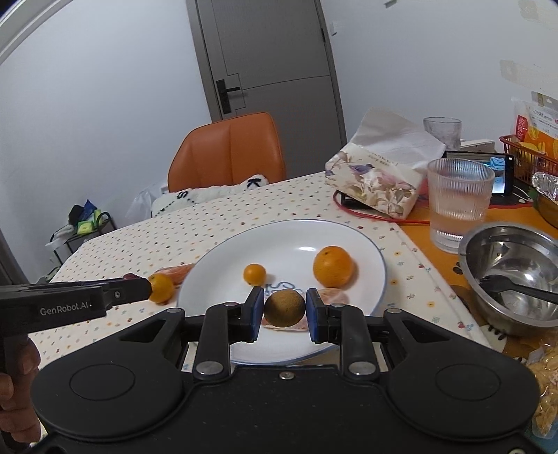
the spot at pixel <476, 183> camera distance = 8.5 inches
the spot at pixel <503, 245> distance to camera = 8.2 inches
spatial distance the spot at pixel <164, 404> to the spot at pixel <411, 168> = 15.0 inches
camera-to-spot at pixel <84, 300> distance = 4.2 inches
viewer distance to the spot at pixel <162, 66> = 52.8 inches
